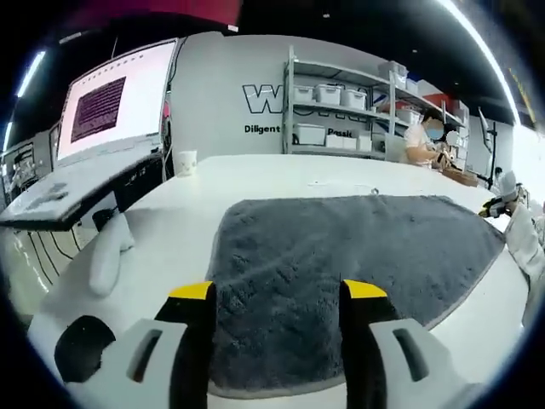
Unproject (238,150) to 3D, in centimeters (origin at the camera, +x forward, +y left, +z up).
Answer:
(215.5, 47.5, 67.8)

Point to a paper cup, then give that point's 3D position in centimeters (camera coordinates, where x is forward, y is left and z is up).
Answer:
(185, 161), at (49.8, 28.1, 13.4)

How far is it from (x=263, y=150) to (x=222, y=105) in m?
0.813

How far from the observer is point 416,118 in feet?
3.803

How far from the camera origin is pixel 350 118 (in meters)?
1.855

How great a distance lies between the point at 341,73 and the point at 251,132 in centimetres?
128.1

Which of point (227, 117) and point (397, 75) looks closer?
point (397, 75)

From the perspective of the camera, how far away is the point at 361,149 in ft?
4.058

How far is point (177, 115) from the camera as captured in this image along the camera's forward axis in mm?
1965

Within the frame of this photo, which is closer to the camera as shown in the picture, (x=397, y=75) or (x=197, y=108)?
(x=397, y=75)

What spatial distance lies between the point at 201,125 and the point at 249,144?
0.718m

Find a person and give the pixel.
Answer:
(422,141)

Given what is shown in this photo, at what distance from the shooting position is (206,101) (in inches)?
76.16

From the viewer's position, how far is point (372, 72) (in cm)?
161.7

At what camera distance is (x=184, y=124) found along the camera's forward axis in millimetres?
2032

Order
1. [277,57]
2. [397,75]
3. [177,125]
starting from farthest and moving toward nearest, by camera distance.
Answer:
[177,125] > [277,57] > [397,75]

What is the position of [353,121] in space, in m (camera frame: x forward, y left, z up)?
(1.864, -0.937, 1.001)

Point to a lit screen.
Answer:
(115, 100)

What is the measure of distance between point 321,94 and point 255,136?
0.981 m

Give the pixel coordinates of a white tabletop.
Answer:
(255, 175)

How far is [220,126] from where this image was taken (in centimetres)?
207.6
